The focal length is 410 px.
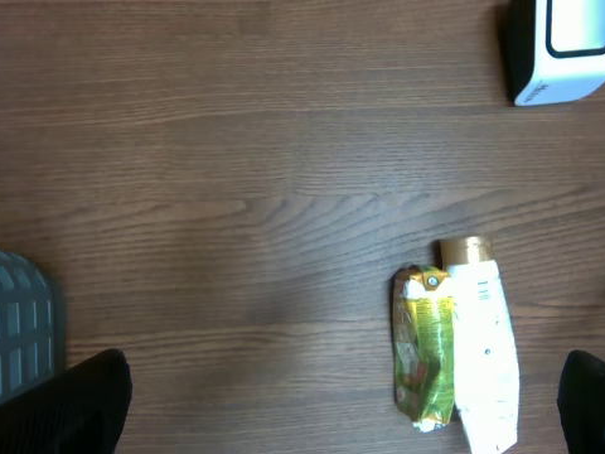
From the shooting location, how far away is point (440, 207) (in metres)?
0.41

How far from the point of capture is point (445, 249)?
1.264 ft

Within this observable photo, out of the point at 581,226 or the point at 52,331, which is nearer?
the point at 52,331

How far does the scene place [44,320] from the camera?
364 mm

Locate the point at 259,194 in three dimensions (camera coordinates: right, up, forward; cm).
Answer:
(-4.2, 3.2, 41.2)

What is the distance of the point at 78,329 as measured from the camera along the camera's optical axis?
0.40m

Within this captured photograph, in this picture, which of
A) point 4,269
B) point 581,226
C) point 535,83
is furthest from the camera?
point 581,226

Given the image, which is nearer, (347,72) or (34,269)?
(34,269)

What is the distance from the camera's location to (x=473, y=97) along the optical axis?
1.388ft

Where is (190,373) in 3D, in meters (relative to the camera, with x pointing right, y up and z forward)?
(-0.105, -0.139, 0.396)

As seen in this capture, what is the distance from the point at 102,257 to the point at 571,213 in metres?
0.48

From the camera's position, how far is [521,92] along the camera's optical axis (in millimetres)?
397

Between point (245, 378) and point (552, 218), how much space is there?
35.5 cm

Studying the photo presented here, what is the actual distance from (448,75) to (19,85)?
431 millimetres

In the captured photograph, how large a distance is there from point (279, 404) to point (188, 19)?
0.40 m

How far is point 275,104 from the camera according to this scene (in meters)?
0.42

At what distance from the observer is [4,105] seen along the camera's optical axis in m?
0.42

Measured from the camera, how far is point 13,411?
7.0 centimetres

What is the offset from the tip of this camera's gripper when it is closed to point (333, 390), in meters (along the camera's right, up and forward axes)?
(0.023, -0.124, 0.300)

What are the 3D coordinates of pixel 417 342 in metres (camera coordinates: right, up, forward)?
(0.103, -0.103, 0.358)

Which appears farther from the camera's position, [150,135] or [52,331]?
[150,135]

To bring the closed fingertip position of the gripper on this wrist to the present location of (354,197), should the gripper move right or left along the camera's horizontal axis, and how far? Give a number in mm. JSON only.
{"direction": "right", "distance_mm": 46}

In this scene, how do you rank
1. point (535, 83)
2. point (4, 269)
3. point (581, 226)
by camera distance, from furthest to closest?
point (581, 226) > point (535, 83) > point (4, 269)

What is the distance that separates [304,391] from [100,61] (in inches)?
15.09

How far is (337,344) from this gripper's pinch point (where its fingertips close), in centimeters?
31.6

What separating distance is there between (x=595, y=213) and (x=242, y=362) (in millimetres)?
399

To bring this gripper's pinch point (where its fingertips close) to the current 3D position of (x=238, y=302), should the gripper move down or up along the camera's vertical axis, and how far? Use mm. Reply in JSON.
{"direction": "down", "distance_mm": 38}
